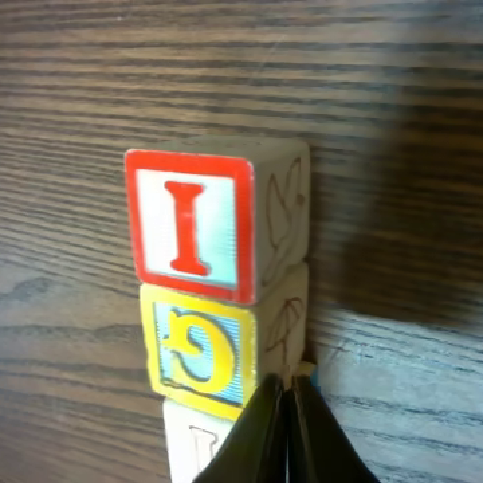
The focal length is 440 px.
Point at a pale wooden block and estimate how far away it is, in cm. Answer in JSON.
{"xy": [218, 187], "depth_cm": 8.2}
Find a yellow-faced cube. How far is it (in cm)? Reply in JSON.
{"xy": [218, 342], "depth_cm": 9.3}
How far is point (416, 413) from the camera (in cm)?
11.4
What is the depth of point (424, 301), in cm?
10.4
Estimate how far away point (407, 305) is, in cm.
10.6
